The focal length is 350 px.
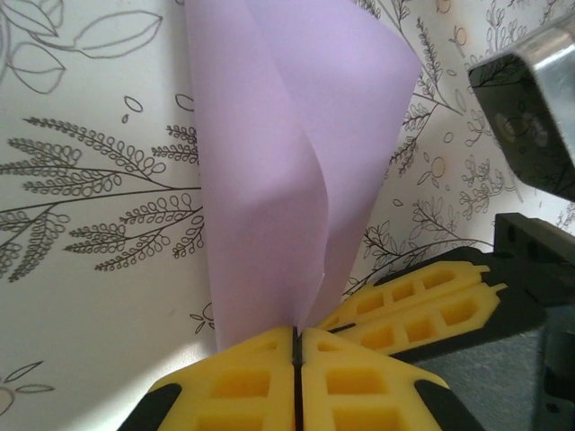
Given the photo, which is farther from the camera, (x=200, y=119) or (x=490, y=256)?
(x=490, y=256)

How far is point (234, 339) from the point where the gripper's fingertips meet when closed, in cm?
1.8

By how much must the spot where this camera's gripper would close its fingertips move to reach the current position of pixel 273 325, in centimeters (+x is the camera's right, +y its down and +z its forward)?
(-0.6, -0.5, 0.1)

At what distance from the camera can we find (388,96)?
120mm

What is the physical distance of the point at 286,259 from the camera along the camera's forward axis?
9.2 cm

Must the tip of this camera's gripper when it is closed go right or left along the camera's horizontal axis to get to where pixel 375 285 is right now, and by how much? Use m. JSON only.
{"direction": "right", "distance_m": 0.030}

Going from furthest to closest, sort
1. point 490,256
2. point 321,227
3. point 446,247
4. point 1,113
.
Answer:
point 446,247 > point 490,256 > point 321,227 > point 1,113

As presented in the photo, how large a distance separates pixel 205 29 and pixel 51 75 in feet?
0.115

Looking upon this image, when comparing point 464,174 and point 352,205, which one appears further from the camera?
point 464,174

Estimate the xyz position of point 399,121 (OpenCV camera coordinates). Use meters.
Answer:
(0.040, -0.035, 0.129)

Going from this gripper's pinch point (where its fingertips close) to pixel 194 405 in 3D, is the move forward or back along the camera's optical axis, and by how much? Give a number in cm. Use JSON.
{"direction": "back", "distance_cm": 3.7}

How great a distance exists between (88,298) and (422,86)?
0.439 ft

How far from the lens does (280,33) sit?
0.091 m

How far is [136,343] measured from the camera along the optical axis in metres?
0.091

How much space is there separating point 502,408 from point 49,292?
0.360 ft

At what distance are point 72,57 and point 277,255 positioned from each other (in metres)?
0.065

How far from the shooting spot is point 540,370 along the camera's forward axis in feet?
0.260

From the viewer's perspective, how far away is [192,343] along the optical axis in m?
0.100

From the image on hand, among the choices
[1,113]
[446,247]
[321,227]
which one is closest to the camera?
[1,113]

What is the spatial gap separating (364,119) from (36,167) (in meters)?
0.090

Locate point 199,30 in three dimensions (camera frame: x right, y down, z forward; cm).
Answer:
(-2.2, -4.4, 8.3)

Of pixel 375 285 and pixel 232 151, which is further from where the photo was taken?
pixel 375 285

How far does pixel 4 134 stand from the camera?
71 millimetres

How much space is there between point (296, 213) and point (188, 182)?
3.0 centimetres

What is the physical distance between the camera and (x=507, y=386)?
0.081 m

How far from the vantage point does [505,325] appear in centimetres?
8.2

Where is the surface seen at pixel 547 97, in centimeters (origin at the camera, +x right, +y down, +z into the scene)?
(6.0, -2.8, 8.0)
